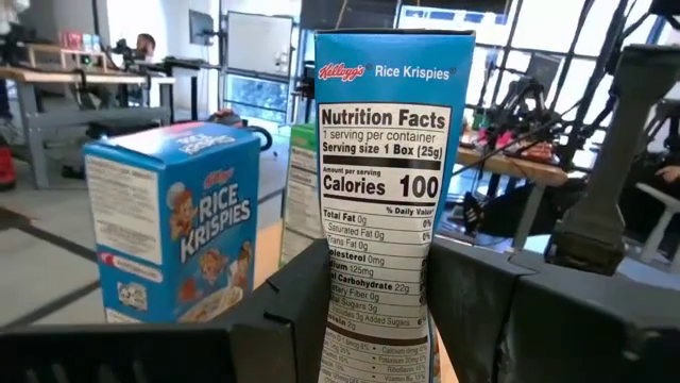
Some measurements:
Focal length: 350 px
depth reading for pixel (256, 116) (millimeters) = 4399
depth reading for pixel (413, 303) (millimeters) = 98
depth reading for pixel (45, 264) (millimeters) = 1789
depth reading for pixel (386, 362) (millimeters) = 102
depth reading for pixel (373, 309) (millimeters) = 99
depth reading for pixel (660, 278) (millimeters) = 2406
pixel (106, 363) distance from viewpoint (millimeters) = 36
